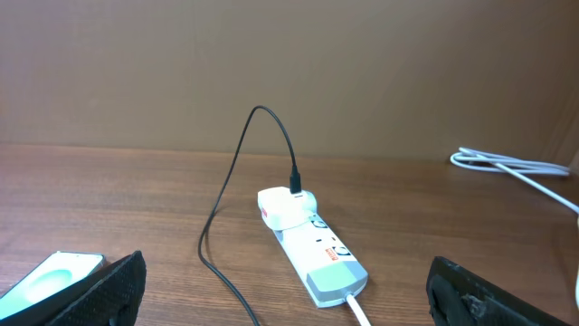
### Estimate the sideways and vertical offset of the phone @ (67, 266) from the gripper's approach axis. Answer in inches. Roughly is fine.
left by 10 inches, then down by 7 inches

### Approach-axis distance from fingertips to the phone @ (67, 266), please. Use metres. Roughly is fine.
0.17 metres

